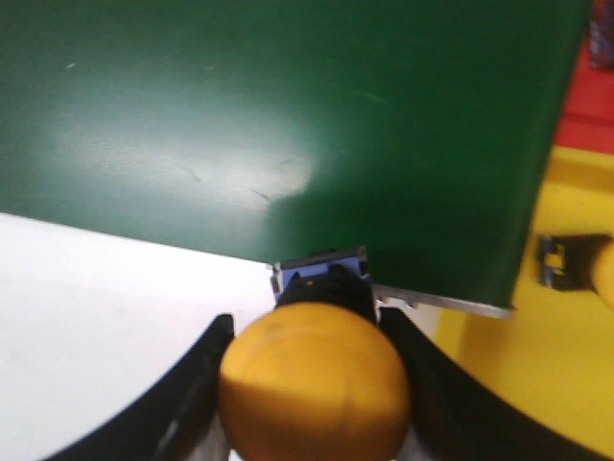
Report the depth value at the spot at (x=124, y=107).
20.8 centimetres.
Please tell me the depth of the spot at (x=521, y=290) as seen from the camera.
27.4 centimetres.
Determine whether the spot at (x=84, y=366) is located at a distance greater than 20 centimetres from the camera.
Yes.
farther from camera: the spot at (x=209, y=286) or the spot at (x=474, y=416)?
The spot at (x=209, y=286).
